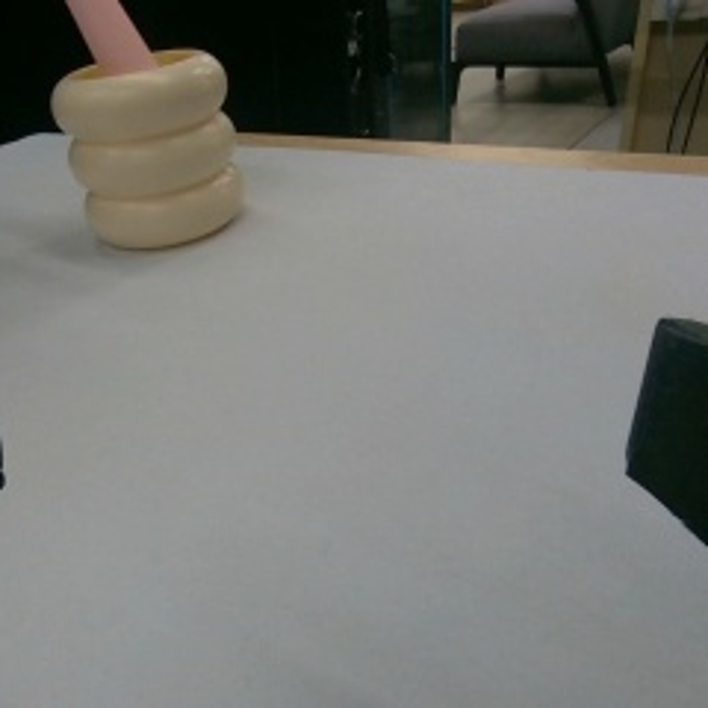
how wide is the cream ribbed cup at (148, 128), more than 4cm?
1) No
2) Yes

2) Yes

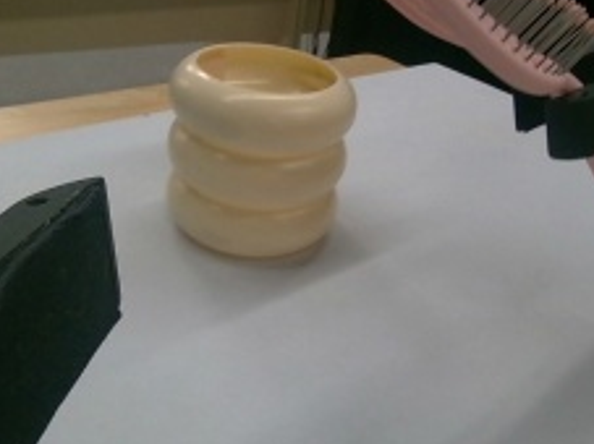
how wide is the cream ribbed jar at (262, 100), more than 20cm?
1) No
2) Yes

1) No

